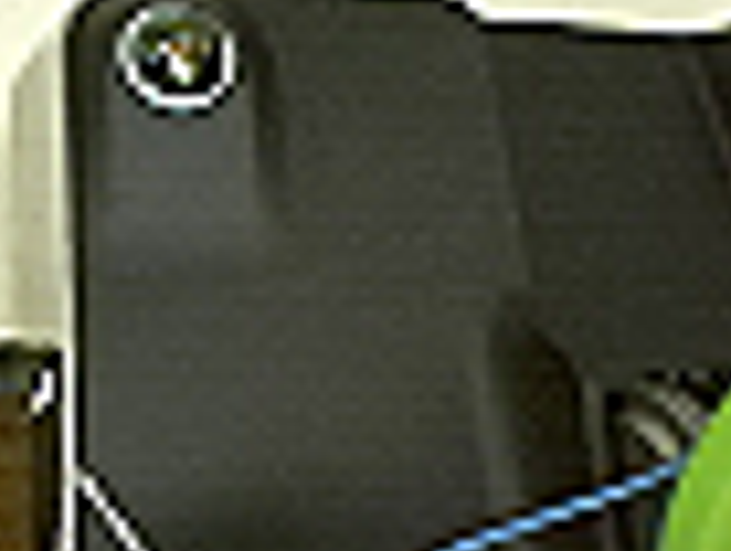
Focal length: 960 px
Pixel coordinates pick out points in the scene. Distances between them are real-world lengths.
The distance of the point at <429, 545> from the point at <248, 280> is about 6 in.
The distance of the point at <333, 259> from the point at <407, 407> is about 3 in.
The distance of the point at <460, 111> from the point at <153, 280> is about 7 in.
Seen from the camera, the point at <153, 280> lies at a depth of 18 in.
